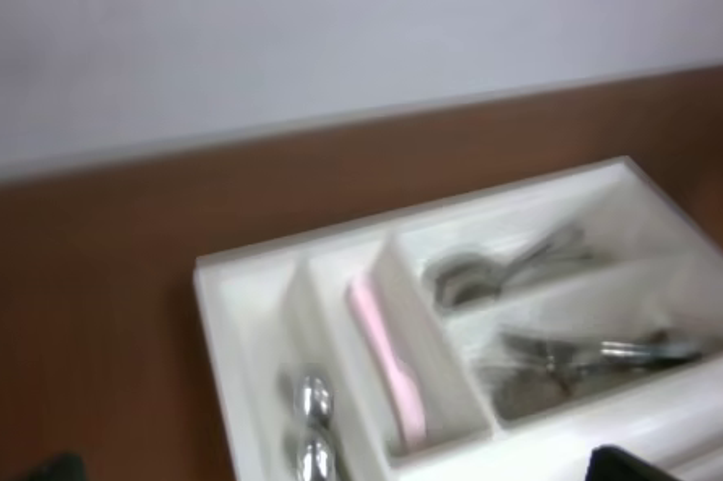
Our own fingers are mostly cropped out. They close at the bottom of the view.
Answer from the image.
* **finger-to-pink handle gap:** 33.0 centimeters
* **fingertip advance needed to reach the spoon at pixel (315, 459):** 20.7 centimeters
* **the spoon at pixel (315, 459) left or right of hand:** left
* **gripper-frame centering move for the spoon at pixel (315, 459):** left by 1.7 centimeters and down by 19.3 centimeters
